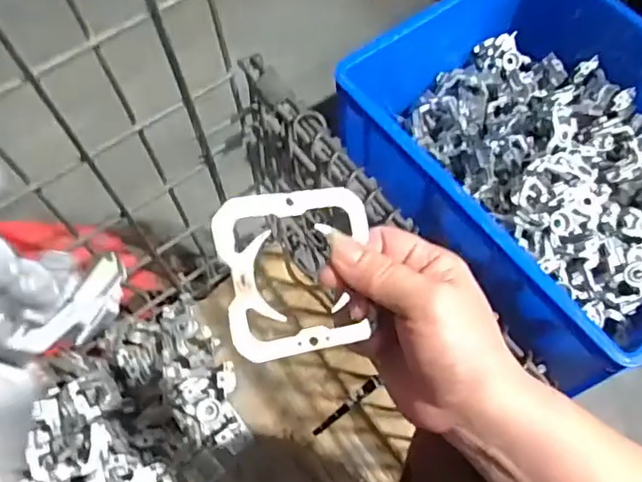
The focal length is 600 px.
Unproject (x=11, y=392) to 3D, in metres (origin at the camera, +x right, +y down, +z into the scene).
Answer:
(-0.137, 0.067, 0.272)

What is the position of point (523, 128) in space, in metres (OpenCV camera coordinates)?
(0.308, -0.170, 0.897)

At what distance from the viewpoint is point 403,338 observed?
0.276m

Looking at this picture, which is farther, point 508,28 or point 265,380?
point 508,28

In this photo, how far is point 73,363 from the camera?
2.254 feet

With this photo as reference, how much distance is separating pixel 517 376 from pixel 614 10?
32.74 inches

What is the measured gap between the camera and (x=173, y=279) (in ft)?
2.595

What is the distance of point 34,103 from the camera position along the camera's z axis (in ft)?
3.491

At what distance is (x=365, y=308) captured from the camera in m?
0.294

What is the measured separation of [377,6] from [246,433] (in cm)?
89.6

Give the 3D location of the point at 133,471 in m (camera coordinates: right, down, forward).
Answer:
(-0.219, 0.272, 0.712)

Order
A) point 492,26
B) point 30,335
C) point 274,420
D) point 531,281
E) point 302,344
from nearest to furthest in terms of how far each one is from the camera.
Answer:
point 30,335
point 302,344
point 531,281
point 274,420
point 492,26

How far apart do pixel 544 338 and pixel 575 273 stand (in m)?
0.096

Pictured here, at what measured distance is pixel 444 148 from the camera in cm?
89.7

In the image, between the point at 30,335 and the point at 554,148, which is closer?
the point at 30,335

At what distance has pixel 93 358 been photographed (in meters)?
0.739

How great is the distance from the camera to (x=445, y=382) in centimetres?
26.8

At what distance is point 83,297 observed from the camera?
26.6 cm

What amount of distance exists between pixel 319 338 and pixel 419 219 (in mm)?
583

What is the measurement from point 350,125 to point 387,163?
76 millimetres

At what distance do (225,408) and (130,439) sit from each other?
4.55 inches

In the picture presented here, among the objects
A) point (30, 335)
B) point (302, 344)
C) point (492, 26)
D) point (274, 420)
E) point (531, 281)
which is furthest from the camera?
point (492, 26)

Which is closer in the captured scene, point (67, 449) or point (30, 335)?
point (30, 335)
